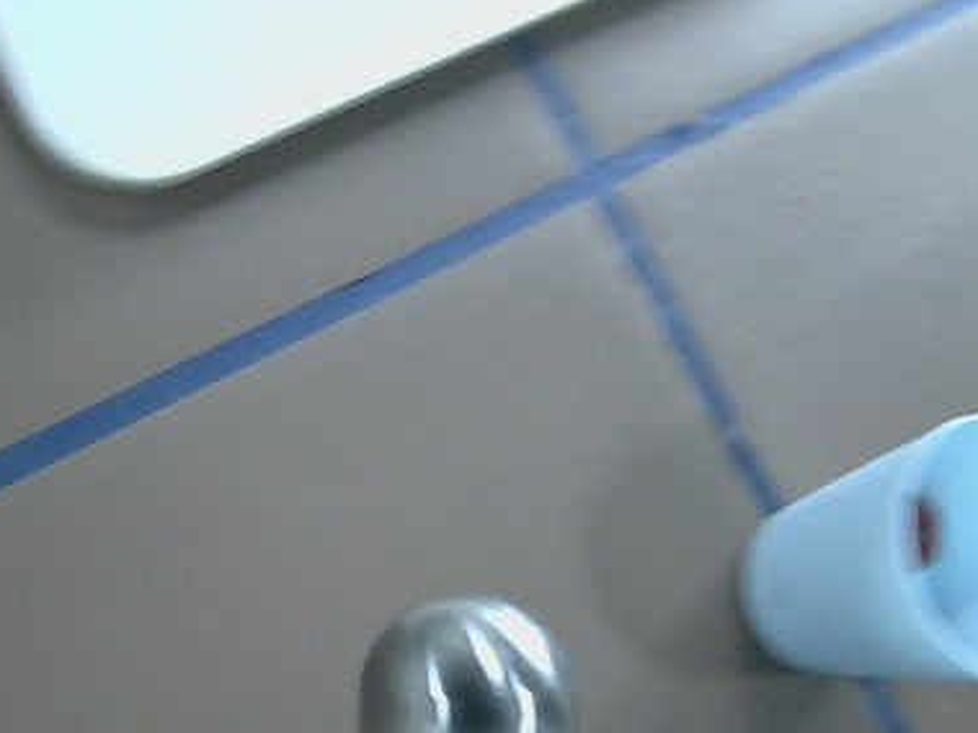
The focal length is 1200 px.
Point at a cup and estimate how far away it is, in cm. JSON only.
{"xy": [956, 558], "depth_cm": 39.4}
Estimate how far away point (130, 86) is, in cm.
36.8
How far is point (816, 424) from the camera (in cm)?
43.7
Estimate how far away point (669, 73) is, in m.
0.452
